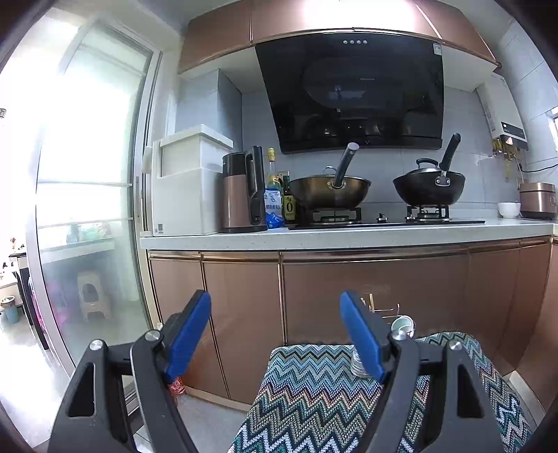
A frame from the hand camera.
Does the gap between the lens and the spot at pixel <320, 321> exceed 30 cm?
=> Yes
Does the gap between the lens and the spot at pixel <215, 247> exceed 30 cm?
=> Yes
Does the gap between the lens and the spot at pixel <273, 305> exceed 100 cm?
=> No
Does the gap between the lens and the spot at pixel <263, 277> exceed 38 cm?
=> Yes
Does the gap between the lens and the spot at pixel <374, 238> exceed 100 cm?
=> No
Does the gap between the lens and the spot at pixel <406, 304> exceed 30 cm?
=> Yes
